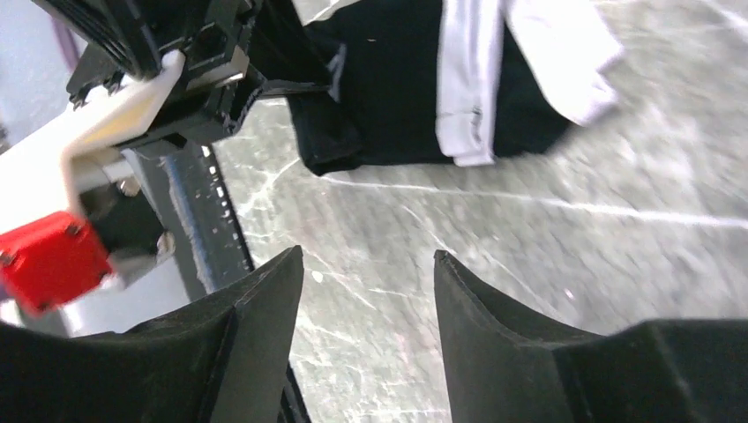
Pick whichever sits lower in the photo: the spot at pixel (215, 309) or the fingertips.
The spot at pixel (215, 309).
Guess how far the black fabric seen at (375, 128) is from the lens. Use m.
0.232 m.
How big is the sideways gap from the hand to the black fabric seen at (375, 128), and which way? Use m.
Right: 0.002 m.
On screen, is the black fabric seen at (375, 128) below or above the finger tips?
Above.
